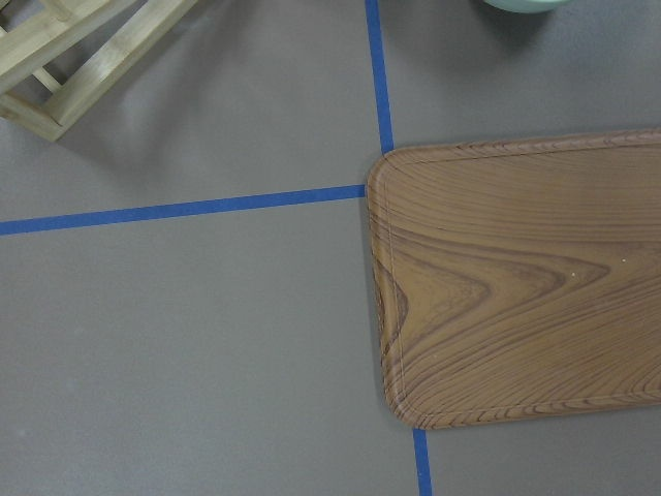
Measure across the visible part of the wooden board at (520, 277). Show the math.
Physical size ≈ 21.1 cm
Opposite edges: (512, 143), (530, 416)
Size in the image = √((530 − 512)² + (416 − 143)²) = 274 px
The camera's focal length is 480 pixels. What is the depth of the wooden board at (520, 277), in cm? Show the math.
Distance = focal length × physical size / size in the image = 480 × 21.1 / 274 = 37.0 cm
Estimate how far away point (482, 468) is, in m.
0.38
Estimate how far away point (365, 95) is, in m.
0.38
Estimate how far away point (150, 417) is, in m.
0.37
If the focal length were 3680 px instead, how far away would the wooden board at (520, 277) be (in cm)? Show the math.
Distance = focal length × physical size / size in the image = 3680 × 21.1 / 274 = 283.4 cm
